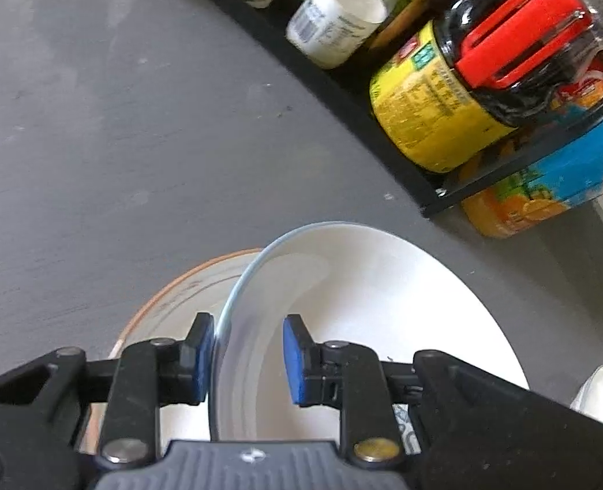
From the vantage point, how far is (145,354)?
0.301 ft

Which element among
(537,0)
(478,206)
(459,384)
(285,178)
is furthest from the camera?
(478,206)

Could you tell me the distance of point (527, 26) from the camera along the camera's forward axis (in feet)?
0.64

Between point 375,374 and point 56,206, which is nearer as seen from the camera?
point 375,374

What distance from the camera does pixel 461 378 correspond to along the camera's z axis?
0.291 feet

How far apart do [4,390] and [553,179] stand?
34.1cm

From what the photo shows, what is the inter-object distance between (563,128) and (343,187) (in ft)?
0.52

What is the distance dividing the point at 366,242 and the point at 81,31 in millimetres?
230

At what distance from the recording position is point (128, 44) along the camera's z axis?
25.1 centimetres

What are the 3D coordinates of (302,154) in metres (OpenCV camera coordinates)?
(0.001, -0.063, 0.295)

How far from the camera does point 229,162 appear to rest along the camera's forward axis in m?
0.27

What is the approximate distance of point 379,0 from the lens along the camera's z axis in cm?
26.7

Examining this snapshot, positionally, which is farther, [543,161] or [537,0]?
[543,161]

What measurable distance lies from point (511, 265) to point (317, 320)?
27.8 centimetres

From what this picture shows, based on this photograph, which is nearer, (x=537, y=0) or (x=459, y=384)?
(x=459, y=384)

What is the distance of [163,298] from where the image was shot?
0.19m

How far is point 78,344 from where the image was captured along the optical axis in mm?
194

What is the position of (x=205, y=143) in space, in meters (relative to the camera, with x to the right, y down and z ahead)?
(-0.060, -0.064, 0.260)

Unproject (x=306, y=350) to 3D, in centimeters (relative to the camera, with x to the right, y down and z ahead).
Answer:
(0.1, 2.7, 10.8)

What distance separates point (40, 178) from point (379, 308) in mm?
195

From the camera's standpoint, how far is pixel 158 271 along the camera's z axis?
225mm

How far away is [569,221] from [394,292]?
40.1cm

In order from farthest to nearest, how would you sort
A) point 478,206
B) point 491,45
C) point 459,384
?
point 478,206, point 491,45, point 459,384
